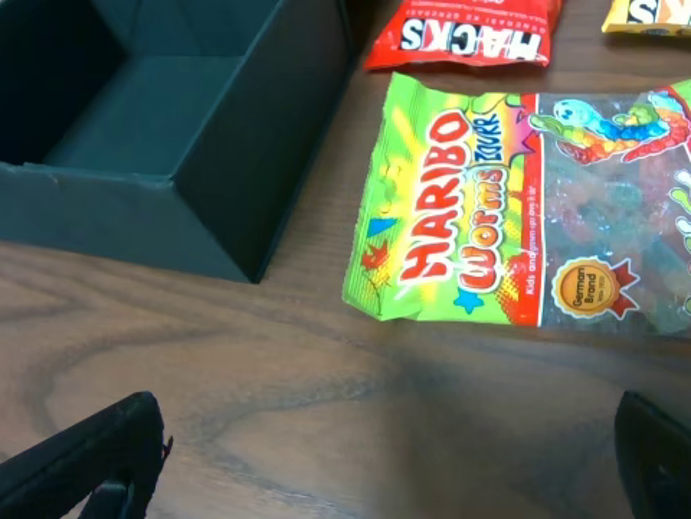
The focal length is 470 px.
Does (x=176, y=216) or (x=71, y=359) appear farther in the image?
(x=71, y=359)

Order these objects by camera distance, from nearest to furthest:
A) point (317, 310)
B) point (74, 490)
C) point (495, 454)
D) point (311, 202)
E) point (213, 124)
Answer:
point (74, 490), point (495, 454), point (213, 124), point (317, 310), point (311, 202)

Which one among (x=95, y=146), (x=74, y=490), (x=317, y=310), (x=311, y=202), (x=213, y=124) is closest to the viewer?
(x=74, y=490)

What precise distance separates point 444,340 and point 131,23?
32.8 centimetres

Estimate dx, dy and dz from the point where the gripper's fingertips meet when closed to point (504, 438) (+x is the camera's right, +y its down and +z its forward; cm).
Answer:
(5.4, 3.5, 8.2)

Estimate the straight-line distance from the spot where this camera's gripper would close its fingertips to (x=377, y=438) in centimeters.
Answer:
10.1

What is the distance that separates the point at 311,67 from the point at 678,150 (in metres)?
0.193

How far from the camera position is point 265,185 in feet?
0.781

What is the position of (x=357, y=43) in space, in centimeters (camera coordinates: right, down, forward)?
(0.9, -15.3, 33.0)

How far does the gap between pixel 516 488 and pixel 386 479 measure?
0.048m

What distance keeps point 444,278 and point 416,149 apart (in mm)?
81

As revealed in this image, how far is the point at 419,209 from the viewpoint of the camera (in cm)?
22.1

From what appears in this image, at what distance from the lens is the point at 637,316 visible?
177mm

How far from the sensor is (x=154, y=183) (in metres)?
0.180

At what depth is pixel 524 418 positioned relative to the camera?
17.9cm

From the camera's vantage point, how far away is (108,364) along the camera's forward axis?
9.33 inches

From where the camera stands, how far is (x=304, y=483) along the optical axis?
0.186m

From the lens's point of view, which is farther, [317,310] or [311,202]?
[311,202]

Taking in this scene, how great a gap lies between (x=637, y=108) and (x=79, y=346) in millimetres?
305

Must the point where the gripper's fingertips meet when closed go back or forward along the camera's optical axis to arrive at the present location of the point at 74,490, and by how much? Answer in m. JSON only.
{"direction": "back", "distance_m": 0.019}

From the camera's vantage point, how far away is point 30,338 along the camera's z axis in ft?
0.843

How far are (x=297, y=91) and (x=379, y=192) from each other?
0.078 metres

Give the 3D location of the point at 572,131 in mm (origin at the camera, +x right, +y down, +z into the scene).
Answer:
(113, -64, 224)

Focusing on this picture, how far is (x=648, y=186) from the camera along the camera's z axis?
197 mm

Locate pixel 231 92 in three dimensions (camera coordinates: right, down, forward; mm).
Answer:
(-48, -71, 203)

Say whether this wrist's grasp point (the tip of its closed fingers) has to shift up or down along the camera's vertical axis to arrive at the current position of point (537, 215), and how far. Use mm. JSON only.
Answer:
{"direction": "up", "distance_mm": 54}

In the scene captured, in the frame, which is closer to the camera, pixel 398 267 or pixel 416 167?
pixel 398 267
